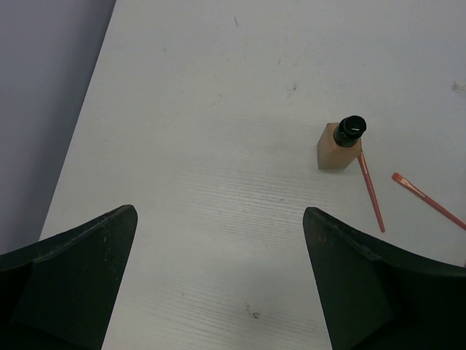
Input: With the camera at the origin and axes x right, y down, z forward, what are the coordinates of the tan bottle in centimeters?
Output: (10.3, -3.2, 26.8)
